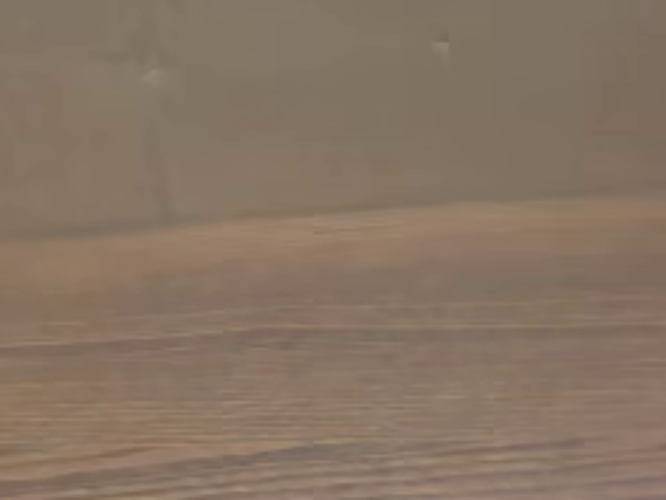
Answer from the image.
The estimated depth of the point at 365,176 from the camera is 63.4 centimetres.
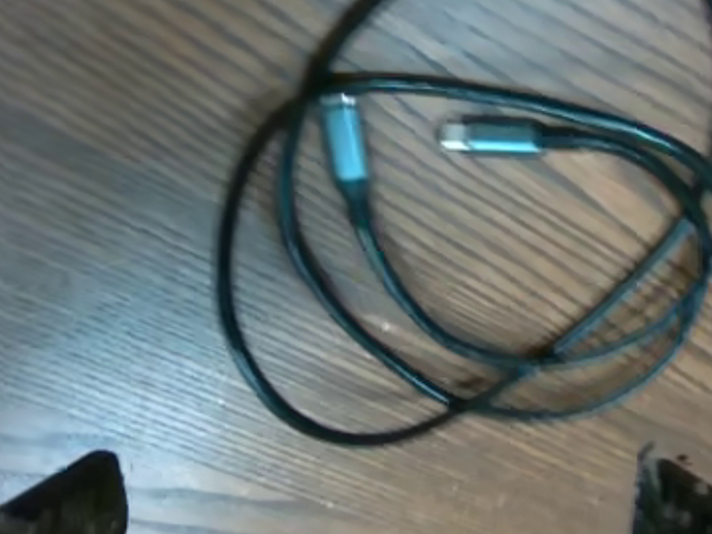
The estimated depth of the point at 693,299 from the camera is 22.3 centimetres.
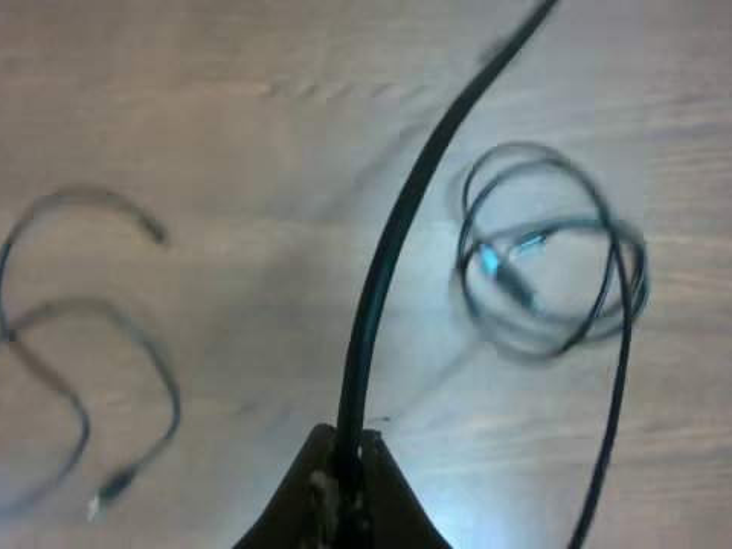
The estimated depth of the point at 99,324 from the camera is 43.4 centimetres.
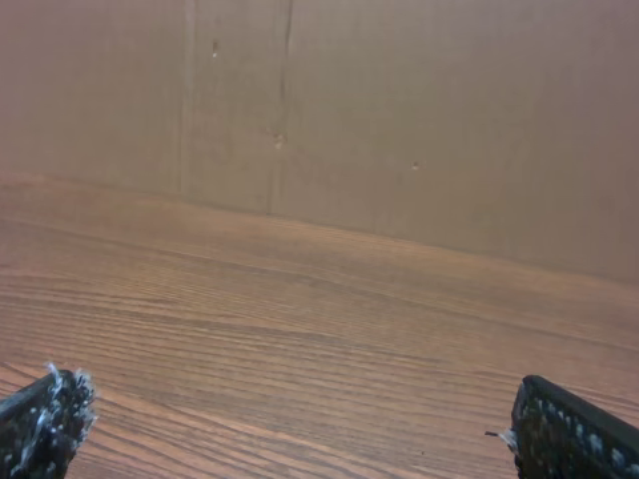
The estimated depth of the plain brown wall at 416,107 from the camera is 57.0 centimetres.
